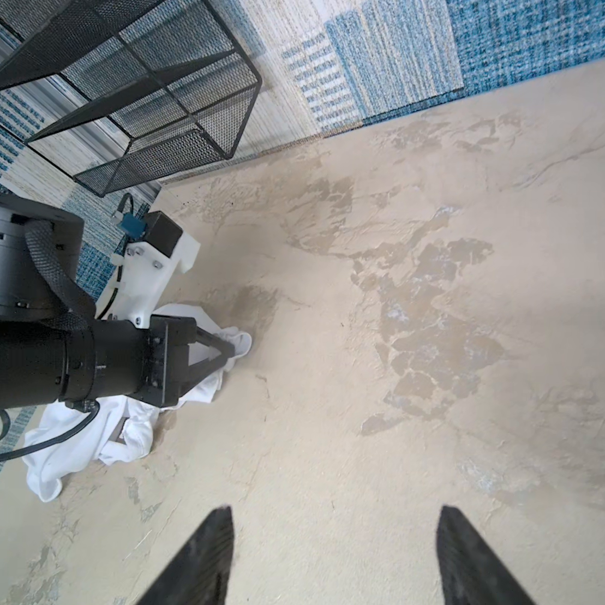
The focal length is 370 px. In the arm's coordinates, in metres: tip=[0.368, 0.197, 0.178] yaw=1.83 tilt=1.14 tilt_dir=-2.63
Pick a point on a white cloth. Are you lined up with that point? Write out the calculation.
White cloth: at (65, 457)
Spot straight below the gripper: (469, 566)
Gap right in the picture ≈ -0.387 m
Gap up in the picture ≈ 0.104 m
Picture right, in the arm's axes = (cos(yaw), sin(yaw)) = (cos(1.83), sin(1.83)) = (-0.256, 0.967)
Picture up, in the arm's axes = (-sin(yaw), cos(yaw)) = (-0.967, -0.256)
Move = gap right · picture right + gap up · picture up = -0.387 · (-0.256, 0.967) + 0.104 · (-0.967, -0.256) = (-0.001, -0.401) m
Goal = tip + move = (0.368, 0.197) + (-0.001, -0.401) = (0.367, -0.204) m
Length of the move = √((-0.001)² + (-0.401)²) = 0.401 m
Lined up (within 0.02 m)? 0.401 ≥ 0.02, so no
